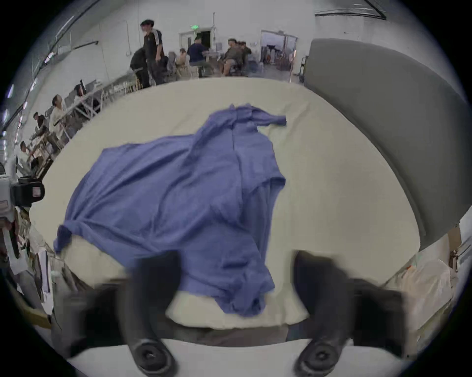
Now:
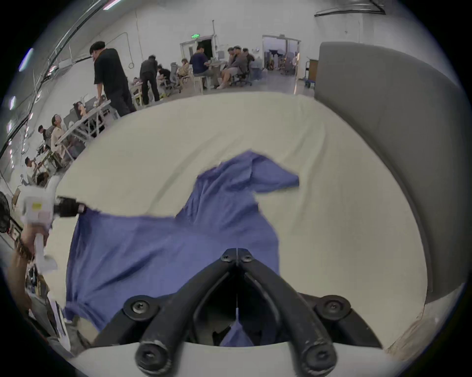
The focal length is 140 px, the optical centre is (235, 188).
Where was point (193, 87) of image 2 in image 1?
[190, 76]
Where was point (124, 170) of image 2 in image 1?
[141, 120]
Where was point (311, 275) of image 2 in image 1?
[302, 169]
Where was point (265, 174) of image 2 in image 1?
[261, 116]
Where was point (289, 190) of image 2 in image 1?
[279, 127]
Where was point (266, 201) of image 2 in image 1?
[263, 129]
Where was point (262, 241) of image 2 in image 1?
[262, 143]
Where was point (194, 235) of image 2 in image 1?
[211, 140]
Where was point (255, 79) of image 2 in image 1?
[251, 71]
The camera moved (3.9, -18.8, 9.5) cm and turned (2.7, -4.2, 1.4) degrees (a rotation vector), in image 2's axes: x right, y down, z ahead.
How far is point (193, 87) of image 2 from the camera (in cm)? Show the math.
Match in image 1: (190, 76)
Lens distortion: too large to triangulate
Depth by eye: about 374.9 cm
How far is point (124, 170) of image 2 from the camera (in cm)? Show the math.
Match in image 1: (141, 120)
Lens distortion: too large to triangulate
Depth by eye: about 40.4 cm
